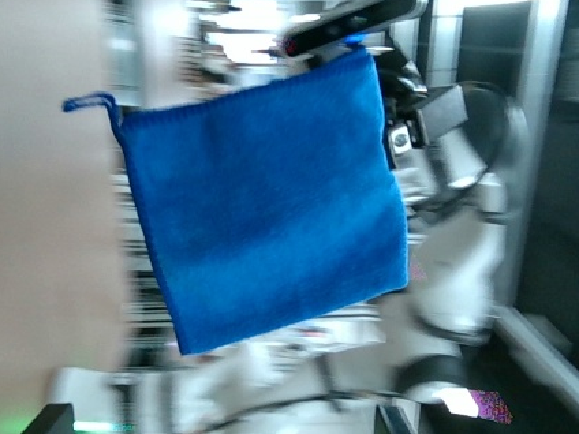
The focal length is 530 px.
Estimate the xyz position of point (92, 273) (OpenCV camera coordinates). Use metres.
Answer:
(-0.449, 0.129, 1.174)

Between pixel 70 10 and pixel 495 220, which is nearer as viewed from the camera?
pixel 495 220

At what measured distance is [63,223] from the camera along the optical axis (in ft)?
3.260

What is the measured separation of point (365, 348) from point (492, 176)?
1.012 ft

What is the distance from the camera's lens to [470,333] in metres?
0.637

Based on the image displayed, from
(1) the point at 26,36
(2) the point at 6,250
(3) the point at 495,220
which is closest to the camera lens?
(3) the point at 495,220

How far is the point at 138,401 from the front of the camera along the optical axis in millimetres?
1157

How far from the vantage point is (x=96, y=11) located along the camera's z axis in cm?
130.1

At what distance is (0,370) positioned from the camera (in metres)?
0.696

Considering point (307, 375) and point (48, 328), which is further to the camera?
point (48, 328)

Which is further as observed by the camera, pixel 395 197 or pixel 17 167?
pixel 17 167

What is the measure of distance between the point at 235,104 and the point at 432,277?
39.8 cm

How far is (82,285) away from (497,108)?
2.957ft

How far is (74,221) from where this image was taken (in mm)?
1063

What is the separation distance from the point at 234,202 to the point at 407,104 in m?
0.189

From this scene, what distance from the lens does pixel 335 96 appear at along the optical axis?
0.298 meters

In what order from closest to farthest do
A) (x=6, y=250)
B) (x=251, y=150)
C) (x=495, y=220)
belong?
(x=251, y=150) → (x=495, y=220) → (x=6, y=250)

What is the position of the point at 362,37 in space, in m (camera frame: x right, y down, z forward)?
(0.049, -0.121, 0.364)

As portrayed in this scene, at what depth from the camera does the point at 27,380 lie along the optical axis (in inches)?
31.07

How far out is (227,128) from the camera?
0.942ft

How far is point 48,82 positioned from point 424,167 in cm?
73.7

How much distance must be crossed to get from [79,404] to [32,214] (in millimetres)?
416

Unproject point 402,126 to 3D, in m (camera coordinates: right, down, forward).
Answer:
(0.084, -0.067, 0.404)
